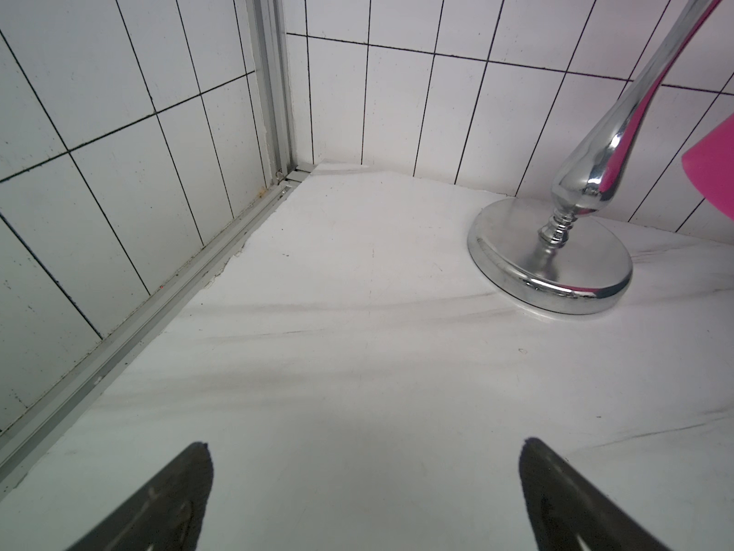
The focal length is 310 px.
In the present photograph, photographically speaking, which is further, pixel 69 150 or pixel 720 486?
pixel 69 150

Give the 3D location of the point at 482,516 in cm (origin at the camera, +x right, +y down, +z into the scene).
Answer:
(6.0, 11.8, 16.2)

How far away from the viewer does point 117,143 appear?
0.25 m

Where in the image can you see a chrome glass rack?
(550,267)

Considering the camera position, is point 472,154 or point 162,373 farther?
point 472,154

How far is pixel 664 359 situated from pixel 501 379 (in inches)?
5.26

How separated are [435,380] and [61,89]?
12.52 inches

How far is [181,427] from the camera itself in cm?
17.7

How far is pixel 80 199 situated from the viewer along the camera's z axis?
0.758 feet

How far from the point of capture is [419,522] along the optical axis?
0.16 meters

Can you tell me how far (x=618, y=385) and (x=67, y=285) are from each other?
16.46 inches

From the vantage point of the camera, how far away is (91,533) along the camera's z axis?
60mm

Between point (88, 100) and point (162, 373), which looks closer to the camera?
point (162, 373)

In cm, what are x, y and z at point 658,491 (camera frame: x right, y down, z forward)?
(16.3, 11.3, 17.8)

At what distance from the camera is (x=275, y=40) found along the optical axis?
0.38 metres

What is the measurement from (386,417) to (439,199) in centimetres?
25.9

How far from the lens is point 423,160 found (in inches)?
16.64

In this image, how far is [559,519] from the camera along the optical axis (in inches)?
2.98
